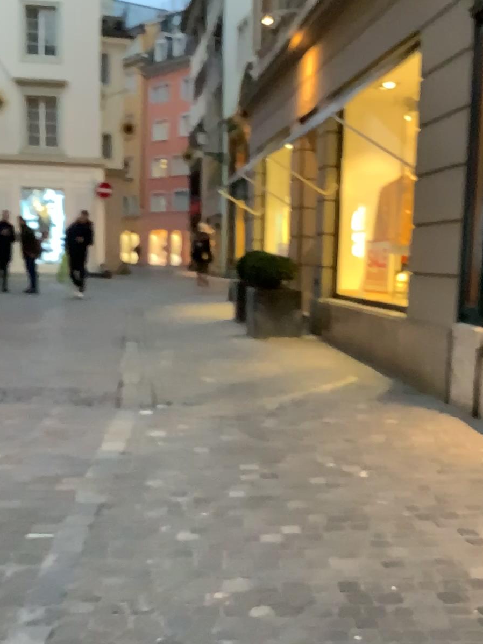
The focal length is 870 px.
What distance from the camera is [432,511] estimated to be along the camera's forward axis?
12.6ft

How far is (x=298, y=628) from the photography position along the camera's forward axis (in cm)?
267

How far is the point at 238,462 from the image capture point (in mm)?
4616

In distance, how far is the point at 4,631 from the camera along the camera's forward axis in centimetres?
257

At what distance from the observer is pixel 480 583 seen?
3029 mm

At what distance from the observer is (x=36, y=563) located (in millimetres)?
3129

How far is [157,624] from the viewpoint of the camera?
2.67m

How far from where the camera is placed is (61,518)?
3.63 meters
